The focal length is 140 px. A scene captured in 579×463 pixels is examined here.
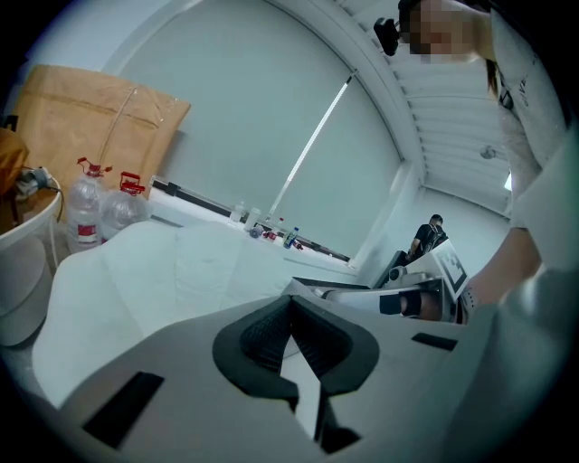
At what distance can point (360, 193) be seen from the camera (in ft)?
6.097

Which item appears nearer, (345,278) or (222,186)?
(222,186)

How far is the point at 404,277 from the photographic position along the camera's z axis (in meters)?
0.152

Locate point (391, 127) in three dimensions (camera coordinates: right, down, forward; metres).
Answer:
(1.687, -1.686, 1.649)

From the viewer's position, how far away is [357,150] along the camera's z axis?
1.570 m

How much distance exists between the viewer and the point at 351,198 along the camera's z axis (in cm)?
181.0

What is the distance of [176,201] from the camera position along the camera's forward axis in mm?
904

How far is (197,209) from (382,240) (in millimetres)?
2842

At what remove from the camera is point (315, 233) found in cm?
175.3

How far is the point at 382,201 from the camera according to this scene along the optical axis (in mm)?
2213

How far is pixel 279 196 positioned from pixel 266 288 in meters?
1.006

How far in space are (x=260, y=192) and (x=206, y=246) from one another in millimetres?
878

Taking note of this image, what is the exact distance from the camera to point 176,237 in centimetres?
41.5

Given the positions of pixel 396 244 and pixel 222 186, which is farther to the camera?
pixel 396 244

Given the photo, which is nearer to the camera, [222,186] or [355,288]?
[222,186]

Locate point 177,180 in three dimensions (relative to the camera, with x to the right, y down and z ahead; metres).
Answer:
(-0.897, -0.380, 0.878)

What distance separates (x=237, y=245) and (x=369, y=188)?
2.133m

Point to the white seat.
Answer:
(163,270)
